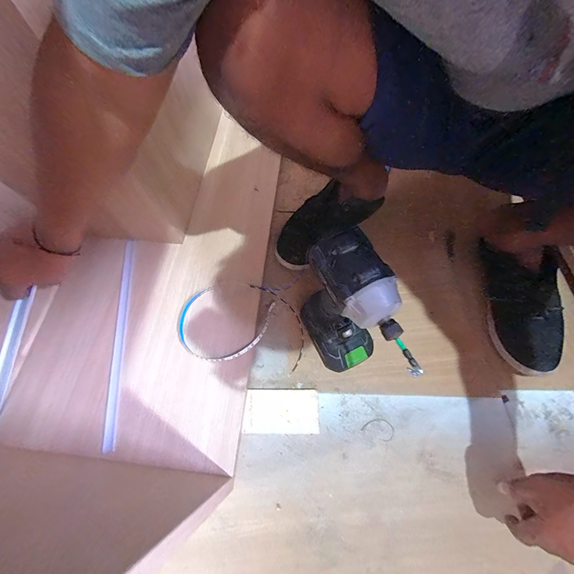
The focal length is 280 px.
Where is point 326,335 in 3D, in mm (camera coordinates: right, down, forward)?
(59, 73, 425)

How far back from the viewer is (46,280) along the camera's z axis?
0.45m

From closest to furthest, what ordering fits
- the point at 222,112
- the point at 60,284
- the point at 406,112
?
the point at 406,112
the point at 60,284
the point at 222,112

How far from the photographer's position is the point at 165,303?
47.2 cm

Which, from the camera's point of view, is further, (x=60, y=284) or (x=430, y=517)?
(x=60, y=284)

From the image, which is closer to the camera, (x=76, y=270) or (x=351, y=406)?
(x=351, y=406)

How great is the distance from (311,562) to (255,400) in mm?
208

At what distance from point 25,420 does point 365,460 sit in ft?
1.64

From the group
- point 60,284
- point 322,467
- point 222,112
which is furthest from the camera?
point 222,112

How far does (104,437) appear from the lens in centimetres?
39.5

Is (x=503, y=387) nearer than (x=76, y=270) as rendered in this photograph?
Yes

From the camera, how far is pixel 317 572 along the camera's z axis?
1.172 feet

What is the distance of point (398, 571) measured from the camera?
1.162 ft

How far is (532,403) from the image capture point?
1.400 ft

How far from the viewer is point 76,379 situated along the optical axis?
0.44 meters

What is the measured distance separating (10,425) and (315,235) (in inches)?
21.74

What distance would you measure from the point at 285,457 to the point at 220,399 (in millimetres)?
127

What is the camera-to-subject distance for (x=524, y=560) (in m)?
0.34

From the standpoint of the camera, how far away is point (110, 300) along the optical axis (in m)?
0.49

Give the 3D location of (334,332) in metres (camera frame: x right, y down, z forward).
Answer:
(0.070, 0.068, 0.415)

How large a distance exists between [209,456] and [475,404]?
39.6cm

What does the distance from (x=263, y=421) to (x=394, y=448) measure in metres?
0.20

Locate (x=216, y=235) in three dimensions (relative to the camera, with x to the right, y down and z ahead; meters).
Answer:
(-0.132, -0.096, 0.524)
